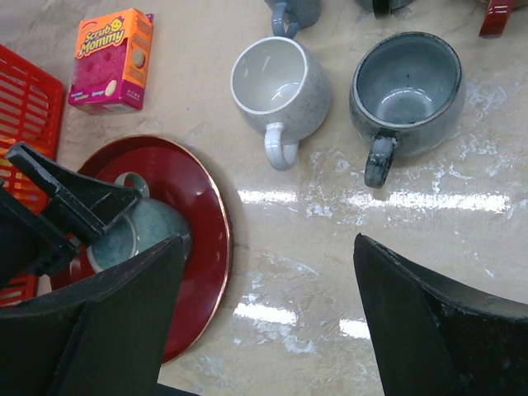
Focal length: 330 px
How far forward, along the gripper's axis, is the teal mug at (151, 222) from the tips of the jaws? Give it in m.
Roughly 0.121 m
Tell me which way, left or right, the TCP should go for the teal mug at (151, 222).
Left
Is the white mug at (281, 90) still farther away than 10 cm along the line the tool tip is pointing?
Yes
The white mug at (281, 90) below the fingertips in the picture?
No
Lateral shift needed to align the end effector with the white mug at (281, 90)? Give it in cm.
Right 1.4 cm
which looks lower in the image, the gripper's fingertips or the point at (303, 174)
The gripper's fingertips
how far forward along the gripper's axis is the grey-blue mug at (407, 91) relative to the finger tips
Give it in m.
Roughly 0.212 m
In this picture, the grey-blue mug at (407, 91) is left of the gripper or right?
Right
